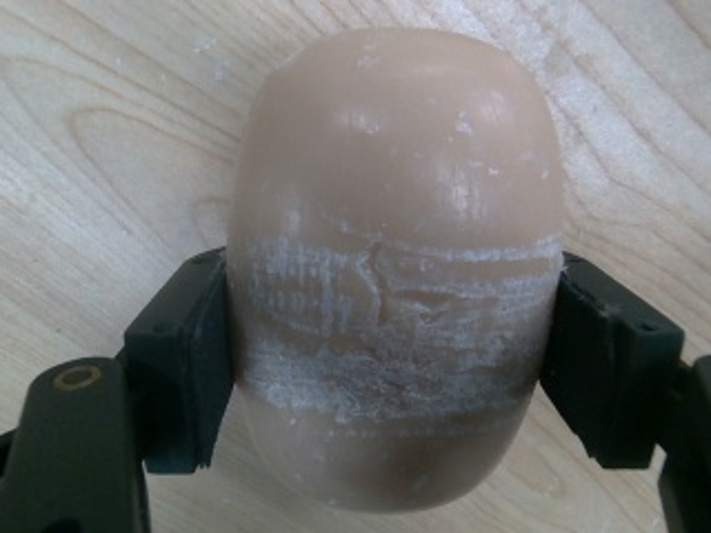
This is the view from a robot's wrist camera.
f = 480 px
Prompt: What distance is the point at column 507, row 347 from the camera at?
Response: 0.076 metres

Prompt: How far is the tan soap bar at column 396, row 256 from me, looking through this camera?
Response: 0.067 metres

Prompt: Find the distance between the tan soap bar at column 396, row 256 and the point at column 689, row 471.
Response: 0.049 metres

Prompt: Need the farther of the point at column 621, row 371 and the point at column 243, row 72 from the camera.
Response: the point at column 243, row 72

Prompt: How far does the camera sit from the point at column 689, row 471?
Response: 0.065 metres

